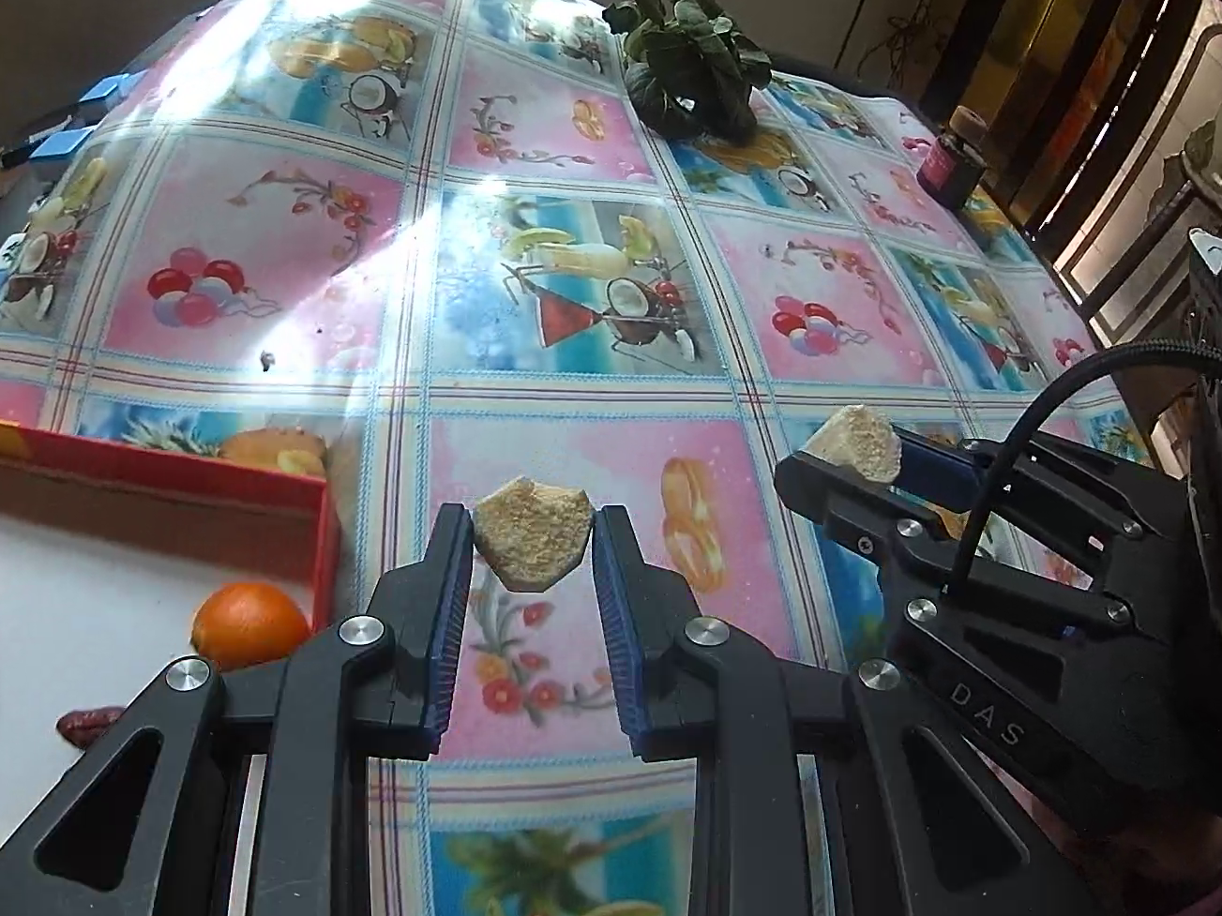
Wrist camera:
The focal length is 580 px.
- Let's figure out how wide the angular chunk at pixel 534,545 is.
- 0.023 m
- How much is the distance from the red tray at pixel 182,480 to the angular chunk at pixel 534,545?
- 0.124 m
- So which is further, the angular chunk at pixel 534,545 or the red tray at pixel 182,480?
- the red tray
